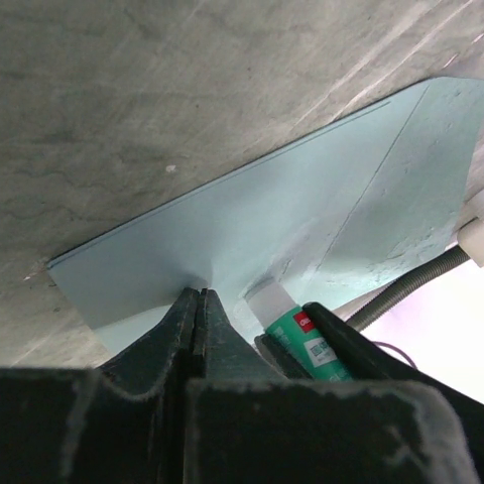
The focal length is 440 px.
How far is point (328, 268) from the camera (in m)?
0.23
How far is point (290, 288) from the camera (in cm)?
22.3
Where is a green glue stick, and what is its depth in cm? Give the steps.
Position in the image: (288, 325)
Edges: (284, 348), (313, 324)
Size in the image = sqrt((313 - 284)**2 + (348 - 324)**2) = 38 px
Physical size ~ 1.6 cm
Depth = focal length * physical size / size in the image = 440 * 1.6 / 38 = 18.5 cm
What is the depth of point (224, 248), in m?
0.13
